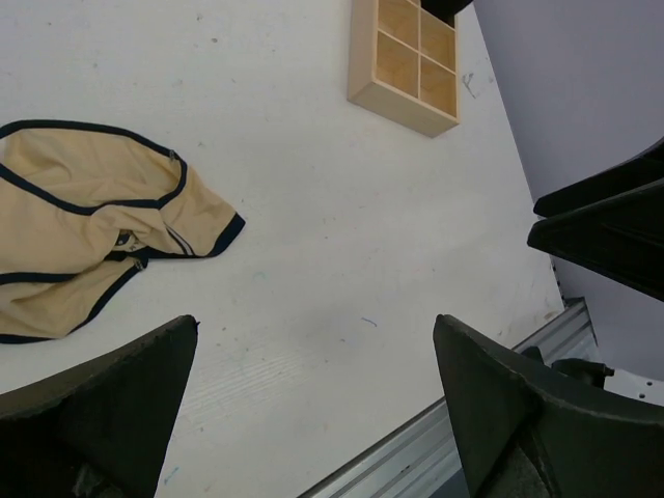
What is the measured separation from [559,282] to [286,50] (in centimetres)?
66.6

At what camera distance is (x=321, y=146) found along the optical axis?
19.49 inches

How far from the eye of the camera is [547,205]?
300 mm

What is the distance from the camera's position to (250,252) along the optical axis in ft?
1.385

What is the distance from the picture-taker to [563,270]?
0.787 m

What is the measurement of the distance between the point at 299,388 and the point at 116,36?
1.287ft

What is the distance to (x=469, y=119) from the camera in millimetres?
677

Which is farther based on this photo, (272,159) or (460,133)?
(460,133)

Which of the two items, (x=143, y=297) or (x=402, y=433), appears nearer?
(x=143, y=297)

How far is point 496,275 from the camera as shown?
2.130 feet

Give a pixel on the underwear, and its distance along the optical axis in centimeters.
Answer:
(83, 228), 31.6 centimeters

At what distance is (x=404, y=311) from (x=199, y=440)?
282 millimetres

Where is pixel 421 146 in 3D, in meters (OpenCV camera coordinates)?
(0.123, -0.156, 0.597)

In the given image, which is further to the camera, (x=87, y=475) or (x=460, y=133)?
(x=460, y=133)

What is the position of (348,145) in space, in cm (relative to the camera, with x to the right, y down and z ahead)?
(1.2, -13.7, 51.9)

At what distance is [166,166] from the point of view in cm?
38.2

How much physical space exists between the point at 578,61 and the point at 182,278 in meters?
0.719

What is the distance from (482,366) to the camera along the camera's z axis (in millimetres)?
102
